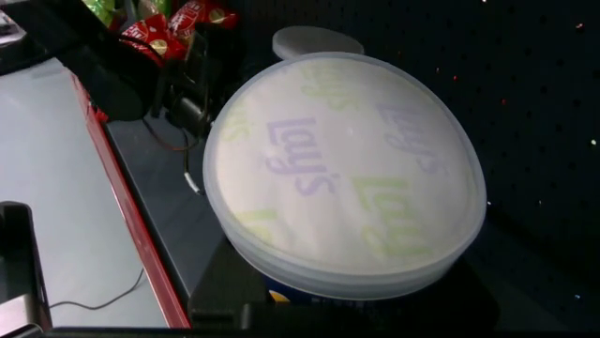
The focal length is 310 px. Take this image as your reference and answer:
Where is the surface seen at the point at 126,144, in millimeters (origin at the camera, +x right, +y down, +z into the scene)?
(-277, -40, 493)

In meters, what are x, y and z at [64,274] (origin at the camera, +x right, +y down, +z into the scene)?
(-1.039, 0.470, 1.357)

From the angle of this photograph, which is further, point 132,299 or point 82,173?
point 82,173

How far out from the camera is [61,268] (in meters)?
1.377

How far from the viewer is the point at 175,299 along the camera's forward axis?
12.63 inches

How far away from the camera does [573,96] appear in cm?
24.4

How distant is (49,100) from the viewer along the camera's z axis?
2247 millimetres

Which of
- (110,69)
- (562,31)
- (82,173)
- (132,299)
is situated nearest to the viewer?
(562,31)

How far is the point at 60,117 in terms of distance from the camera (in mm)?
2100

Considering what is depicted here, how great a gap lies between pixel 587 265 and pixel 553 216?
5.1 centimetres

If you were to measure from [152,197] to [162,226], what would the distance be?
5.4 centimetres

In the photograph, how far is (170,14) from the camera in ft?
2.523

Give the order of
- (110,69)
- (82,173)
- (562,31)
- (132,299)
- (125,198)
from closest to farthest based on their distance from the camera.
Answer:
(562,31) < (110,69) < (125,198) < (132,299) < (82,173)

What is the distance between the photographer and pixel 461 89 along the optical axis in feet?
1.028

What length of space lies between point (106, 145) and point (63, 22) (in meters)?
0.241

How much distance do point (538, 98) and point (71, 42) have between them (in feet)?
1.434

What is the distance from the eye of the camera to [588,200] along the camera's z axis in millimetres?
263

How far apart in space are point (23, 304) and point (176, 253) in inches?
11.15

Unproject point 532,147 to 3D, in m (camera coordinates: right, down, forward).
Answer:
(0.219, -0.020, 0.282)

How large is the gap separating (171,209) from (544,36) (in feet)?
1.404

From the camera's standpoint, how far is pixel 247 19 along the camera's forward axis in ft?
1.893

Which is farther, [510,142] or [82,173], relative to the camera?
[82,173]

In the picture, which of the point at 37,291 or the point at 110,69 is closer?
the point at 110,69
